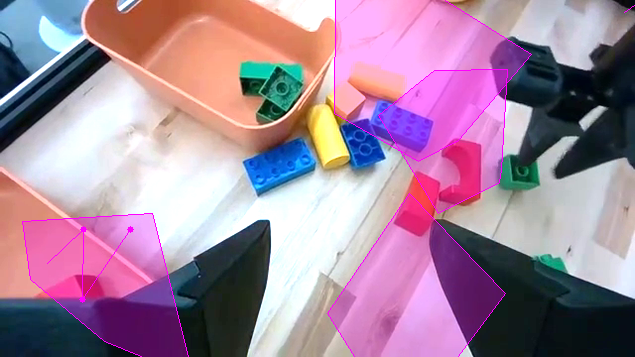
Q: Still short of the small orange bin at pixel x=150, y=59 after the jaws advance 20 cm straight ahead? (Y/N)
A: Y.
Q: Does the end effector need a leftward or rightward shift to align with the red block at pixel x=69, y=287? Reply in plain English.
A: To reach the red block at pixel x=69, y=287, the hand has to go left.
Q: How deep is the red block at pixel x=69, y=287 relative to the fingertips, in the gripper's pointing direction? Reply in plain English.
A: Measured along the approach axis, the fingertips are short of the red block at pixel x=69, y=287 by 10.7 cm.
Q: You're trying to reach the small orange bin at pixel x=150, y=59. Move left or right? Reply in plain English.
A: Relative to the gripper, the small orange bin at pixel x=150, y=59 is on the left.
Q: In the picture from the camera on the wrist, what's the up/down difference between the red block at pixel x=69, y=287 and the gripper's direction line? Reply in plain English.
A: The up/down offset of the red block at pixel x=69, y=287 from the tool axis, in the gripper's frame, is 10.6 cm down.
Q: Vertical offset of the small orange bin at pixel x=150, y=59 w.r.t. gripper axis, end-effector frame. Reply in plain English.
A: In the wrist camera image, the vertical offset of the small orange bin at pixel x=150, y=59 from the gripper's pointing line is 6.1 cm up.
